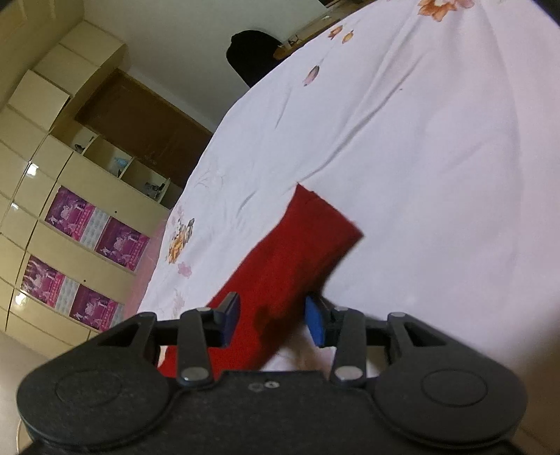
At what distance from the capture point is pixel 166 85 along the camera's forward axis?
250.4cm

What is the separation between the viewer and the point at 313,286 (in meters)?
0.15

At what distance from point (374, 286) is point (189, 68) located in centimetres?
283.2

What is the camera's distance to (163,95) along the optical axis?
2.69m

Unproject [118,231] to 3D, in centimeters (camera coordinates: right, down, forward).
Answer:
(-151.6, -7.9, 222.3)

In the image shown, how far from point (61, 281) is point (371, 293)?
2784 mm

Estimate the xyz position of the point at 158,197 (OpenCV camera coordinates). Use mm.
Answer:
(-1246, -454, 2607)

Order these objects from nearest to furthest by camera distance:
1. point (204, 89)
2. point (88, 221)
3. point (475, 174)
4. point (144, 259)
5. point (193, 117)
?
point (475, 174) < point (144, 259) < point (88, 221) < point (204, 89) < point (193, 117)

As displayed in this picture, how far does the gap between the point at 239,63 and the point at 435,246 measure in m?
2.22

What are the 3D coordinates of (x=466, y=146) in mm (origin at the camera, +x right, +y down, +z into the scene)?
(97, -47, 98)

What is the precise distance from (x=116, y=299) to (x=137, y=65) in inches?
104.16

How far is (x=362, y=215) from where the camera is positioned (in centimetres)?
14.2

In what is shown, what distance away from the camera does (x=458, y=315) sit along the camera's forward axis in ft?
0.25

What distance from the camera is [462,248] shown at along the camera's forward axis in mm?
87

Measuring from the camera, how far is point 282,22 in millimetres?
1340

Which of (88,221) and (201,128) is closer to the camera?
(88,221)

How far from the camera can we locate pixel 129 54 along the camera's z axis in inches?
81.62

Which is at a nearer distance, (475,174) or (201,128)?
(475,174)

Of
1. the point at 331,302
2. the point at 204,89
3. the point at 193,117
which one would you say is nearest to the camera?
the point at 331,302

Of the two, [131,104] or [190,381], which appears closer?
[190,381]

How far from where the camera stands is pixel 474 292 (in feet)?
0.25

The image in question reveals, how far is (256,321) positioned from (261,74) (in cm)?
207.9

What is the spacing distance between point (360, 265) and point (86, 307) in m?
2.79
